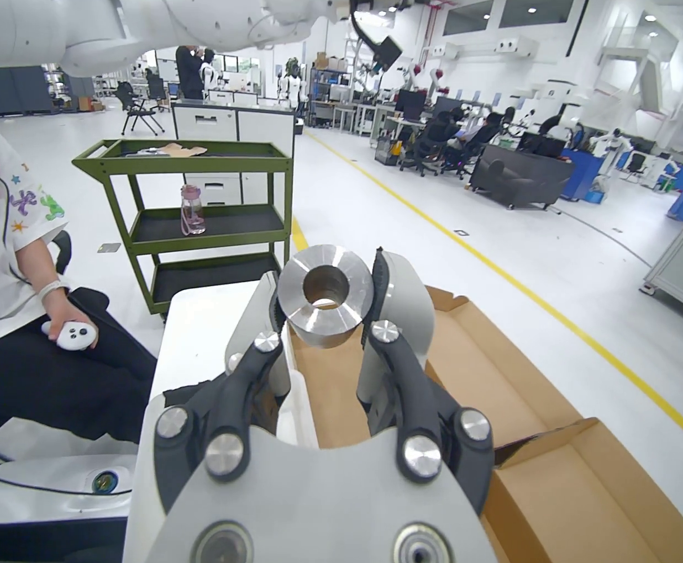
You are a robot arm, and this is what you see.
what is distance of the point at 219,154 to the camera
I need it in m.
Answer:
About 1.120 m
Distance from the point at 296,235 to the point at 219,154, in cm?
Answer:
About 94.5 cm
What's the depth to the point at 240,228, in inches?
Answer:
About 47.3 in
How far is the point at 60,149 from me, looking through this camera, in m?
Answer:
About 2.859 m
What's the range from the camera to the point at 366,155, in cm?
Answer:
About 429.7 cm
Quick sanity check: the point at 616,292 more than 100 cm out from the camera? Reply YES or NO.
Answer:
YES
